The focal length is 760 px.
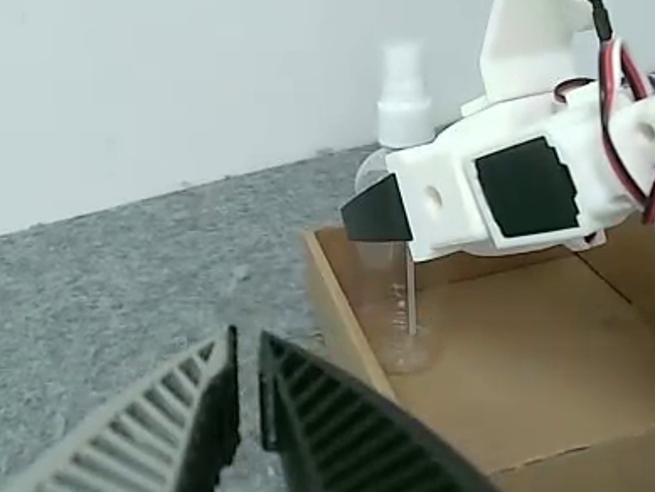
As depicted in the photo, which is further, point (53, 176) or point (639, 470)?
point (53, 176)

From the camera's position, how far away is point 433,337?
0.378m

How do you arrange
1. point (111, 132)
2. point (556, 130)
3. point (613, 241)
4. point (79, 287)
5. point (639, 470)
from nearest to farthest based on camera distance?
point (556, 130) < point (639, 470) < point (613, 241) < point (79, 287) < point (111, 132)

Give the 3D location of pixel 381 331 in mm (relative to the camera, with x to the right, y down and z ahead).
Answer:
(27, 43, 384)

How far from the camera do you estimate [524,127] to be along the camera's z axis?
0.755 feet

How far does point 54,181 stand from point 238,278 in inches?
5.98

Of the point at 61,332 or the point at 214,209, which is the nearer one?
the point at 61,332

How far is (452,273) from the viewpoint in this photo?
40.8 cm

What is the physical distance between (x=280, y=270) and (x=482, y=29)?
251 millimetres

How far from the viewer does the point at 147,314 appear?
0.413m

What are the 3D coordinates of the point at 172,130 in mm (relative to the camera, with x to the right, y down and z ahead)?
(-103, -77, 503)

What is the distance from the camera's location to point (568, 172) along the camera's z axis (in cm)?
20.0

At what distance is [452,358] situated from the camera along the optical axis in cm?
36.5

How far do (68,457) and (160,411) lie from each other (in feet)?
0.045

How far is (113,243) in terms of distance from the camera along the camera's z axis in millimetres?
475

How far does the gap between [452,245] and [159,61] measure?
0.993 ft

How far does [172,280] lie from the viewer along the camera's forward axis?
0.437 m

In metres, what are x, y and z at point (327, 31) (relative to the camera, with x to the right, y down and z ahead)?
(0.000, -0.145, 0.509)

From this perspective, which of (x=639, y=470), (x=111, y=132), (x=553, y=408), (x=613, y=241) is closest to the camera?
(x=639, y=470)

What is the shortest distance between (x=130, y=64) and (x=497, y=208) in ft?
1.058

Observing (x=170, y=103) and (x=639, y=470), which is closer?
(x=639, y=470)

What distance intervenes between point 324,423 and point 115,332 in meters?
0.316

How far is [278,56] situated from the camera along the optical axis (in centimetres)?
50.5
